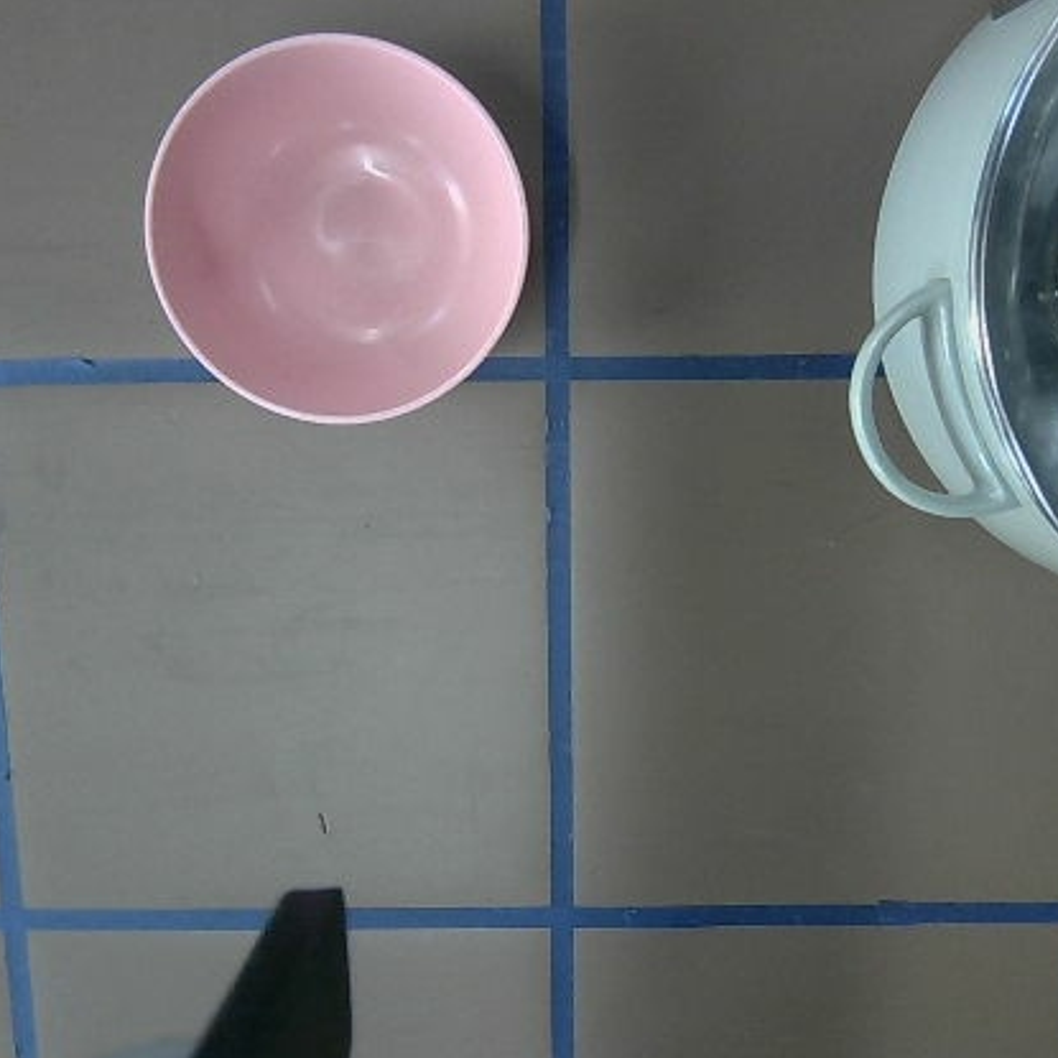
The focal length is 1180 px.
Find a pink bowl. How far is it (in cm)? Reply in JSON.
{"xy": [337, 207], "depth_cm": 45.7}
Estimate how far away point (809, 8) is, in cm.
45.4
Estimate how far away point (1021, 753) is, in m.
0.50
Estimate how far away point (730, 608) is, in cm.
49.2
